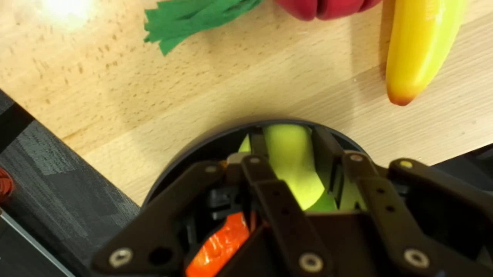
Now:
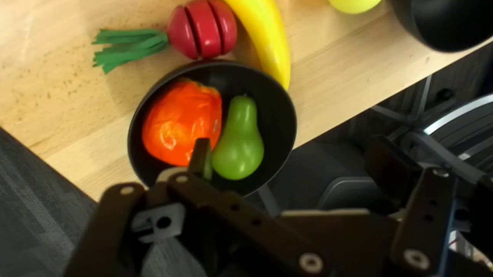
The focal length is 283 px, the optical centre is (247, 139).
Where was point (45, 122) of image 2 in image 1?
[79, 107]
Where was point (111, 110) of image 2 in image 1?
[165, 95]
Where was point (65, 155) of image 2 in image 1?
[107, 153]
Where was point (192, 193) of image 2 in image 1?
on the gripper
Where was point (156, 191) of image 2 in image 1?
on the gripper
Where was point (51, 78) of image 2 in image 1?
[82, 42]
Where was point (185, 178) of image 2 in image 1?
on the gripper
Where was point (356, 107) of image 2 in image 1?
out of view
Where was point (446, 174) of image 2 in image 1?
on the gripper
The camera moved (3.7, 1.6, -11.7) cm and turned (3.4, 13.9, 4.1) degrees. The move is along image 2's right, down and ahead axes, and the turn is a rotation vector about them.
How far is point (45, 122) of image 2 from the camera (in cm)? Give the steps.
In image 1: (79, 107)
Lens distortion: small
With the camera's turn undone = (79, 107) rotated by (-3.4, -13.9, -4.1) degrees = (-33, 136)
Shift in x = -33 - 45 = -78 px
Pixels from centre = -33 - 247 = -280 px
Depth = (focal length * move right - pixels from centre * move ahead) / shift = (283 * 3.7 - (-280) * (-11.7)) / (-78) = (1047.1 - 3276) / (-78) = -2228.9 / (-78) = 28.6 cm
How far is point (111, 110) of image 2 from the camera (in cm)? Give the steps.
In image 1: (165, 95)
Lens distortion: small
With the camera's turn undone = (165, 95) rotated by (-3.4, -13.9, -4.1) degrees = (81, 117)
Shift in x = 81 - 111 = -30 px
Pixels from centre = 81 - 247 = -166 px
Depth = (focal length * move right - pixels from centre * move ahead) / shift = (283 * 3.7 - (-166) * (-11.7)) / (-30) = (1047.1 - 1942.2) / (-30) = -895.1 / (-30) = 29.8 cm
